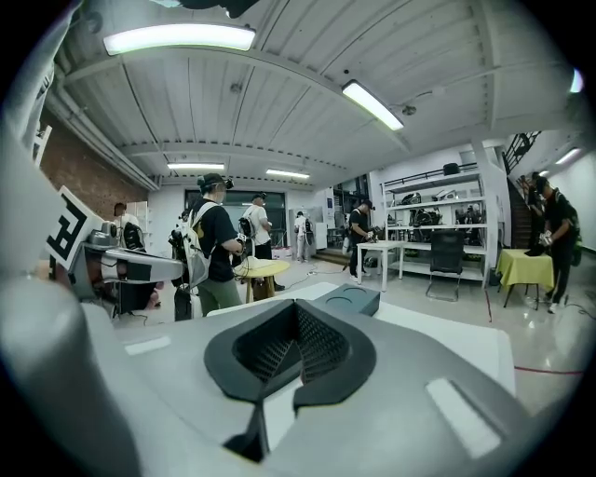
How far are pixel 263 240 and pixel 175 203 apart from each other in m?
3.540

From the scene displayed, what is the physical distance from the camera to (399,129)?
200.1 centimetres

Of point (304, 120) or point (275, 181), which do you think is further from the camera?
point (275, 181)

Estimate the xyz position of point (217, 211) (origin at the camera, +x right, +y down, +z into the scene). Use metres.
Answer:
(-0.554, -0.164, 0.894)

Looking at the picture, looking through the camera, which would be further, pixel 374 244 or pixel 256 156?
pixel 256 156

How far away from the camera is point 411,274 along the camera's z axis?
2463 mm

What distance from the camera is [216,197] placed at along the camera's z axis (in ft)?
3.382

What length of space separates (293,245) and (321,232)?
123.3cm

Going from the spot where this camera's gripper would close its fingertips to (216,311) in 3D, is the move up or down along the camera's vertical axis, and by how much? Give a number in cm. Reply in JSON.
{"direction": "down", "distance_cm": 25.0}

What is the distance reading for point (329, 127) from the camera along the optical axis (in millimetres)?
2170

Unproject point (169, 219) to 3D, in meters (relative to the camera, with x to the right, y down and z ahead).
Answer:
(-3.864, -0.461, 3.400)

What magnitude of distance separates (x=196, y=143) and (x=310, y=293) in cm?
327.2

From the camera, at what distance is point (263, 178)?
4.578 meters

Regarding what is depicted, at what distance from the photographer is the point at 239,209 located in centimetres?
453.7

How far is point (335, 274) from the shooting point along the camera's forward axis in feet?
10.180

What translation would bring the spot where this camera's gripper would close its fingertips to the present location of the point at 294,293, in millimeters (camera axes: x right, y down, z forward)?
(-6, 227, 541)

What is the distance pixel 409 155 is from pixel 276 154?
316.9 centimetres

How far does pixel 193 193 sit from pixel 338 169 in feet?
15.151

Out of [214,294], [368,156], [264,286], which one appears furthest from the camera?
[368,156]

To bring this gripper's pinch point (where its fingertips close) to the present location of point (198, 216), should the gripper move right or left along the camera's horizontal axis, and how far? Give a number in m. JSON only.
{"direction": "left", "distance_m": 0.660}

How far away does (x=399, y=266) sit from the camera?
8.001ft

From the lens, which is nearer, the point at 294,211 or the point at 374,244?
the point at 374,244

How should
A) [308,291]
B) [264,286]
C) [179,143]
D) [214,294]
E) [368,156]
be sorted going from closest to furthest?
1. [308,291]
2. [214,294]
3. [264,286]
4. [179,143]
5. [368,156]

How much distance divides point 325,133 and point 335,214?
152.33 inches

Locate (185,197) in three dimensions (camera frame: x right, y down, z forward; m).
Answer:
(-3.528, -1.188, 3.694)

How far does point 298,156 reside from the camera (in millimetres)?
3248

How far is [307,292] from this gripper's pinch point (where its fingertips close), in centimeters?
58.7
